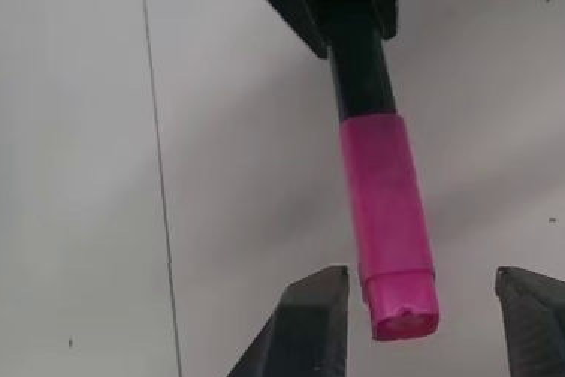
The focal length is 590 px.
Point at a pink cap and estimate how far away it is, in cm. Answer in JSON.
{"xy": [395, 265], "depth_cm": 9.7}
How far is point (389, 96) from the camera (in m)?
0.113
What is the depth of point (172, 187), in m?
0.266
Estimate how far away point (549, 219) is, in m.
0.165
